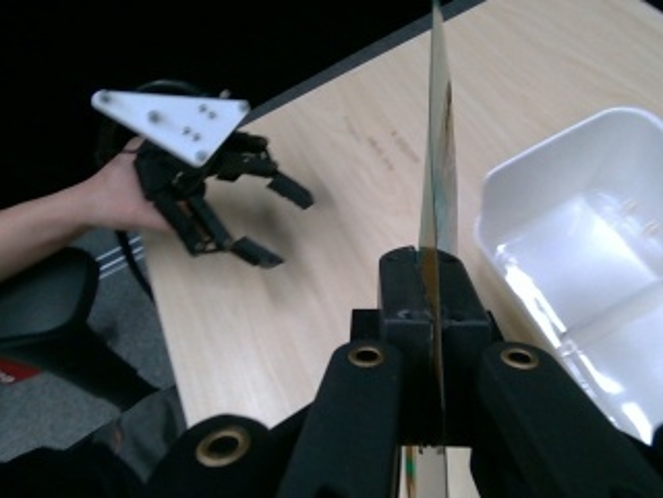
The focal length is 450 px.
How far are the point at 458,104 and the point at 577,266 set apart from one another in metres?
0.209

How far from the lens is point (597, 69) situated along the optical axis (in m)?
0.431

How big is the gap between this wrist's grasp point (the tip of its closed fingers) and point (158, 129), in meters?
0.235

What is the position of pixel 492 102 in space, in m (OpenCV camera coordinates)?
(0.164, -0.149, 0.447)

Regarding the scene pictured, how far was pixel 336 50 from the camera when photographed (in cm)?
128.1

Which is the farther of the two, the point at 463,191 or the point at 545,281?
the point at 463,191

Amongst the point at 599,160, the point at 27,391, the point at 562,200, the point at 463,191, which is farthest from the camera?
the point at 27,391

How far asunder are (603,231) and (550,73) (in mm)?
190

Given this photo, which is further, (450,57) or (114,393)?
(114,393)

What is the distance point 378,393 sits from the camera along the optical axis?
6.1 cm

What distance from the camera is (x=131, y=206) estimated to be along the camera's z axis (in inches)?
14.70

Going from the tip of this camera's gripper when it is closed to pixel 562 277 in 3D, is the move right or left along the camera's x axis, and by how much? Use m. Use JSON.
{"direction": "right", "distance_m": 0.167}

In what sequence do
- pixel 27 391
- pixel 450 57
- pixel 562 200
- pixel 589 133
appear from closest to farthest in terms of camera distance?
1. pixel 589 133
2. pixel 562 200
3. pixel 450 57
4. pixel 27 391

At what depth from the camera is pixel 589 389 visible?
0.994ft

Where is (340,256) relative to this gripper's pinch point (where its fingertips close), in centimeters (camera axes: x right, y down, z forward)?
(-0.9, 0.0, 30.4)

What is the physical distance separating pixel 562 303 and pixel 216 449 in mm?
341

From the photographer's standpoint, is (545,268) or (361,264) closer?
(545,268)

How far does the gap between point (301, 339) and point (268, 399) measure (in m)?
0.055

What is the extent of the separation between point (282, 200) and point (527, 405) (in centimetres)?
42.0

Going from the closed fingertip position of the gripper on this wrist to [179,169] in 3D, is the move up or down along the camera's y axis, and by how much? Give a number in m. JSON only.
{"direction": "up", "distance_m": 0.066}

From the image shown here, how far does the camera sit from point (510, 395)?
0.059 m

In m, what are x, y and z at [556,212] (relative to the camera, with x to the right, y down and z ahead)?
(0.193, -0.031, 0.370)

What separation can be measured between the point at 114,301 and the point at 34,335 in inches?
39.15

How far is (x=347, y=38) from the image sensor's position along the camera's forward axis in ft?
4.155

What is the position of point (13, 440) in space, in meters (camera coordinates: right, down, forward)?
(-0.809, 0.490, 1.219)

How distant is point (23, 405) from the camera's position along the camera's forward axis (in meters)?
1.260

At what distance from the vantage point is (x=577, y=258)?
0.349 metres
